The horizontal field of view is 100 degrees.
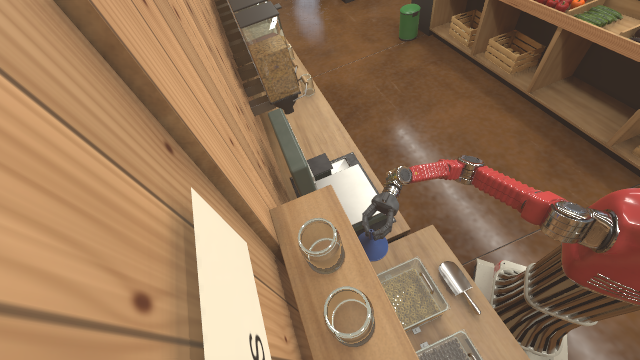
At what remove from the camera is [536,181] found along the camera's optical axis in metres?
2.207

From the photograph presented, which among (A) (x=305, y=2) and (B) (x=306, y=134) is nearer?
(B) (x=306, y=134)

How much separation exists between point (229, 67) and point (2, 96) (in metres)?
1.102

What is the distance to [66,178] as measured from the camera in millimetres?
136

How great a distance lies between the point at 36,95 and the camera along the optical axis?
13.9 cm

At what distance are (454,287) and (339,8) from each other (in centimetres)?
490.5

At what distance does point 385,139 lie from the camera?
2.756m

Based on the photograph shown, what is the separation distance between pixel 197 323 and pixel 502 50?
3.516 meters

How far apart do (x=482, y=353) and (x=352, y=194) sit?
77.4 centimetres

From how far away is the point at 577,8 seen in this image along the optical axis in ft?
6.704

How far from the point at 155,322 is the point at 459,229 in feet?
7.478

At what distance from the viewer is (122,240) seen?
6.18 inches

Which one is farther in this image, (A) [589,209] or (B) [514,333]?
(B) [514,333]

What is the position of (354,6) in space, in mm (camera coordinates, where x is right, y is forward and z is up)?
(582, 4601, 2927)

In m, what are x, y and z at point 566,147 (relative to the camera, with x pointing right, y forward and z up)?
(2.113, 2.337, 0.279)

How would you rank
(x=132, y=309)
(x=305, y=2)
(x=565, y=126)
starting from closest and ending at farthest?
(x=132, y=309) < (x=565, y=126) < (x=305, y=2)

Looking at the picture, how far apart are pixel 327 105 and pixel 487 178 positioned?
3.843 ft

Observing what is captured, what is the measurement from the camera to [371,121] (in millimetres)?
2941

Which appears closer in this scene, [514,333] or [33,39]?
[33,39]

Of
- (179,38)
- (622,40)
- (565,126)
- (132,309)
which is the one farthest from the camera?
(565,126)

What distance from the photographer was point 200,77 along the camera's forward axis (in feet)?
1.510

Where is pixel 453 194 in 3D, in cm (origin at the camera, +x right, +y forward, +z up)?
(111.2, 227.1, -12.1)

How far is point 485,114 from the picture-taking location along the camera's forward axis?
2.712 metres
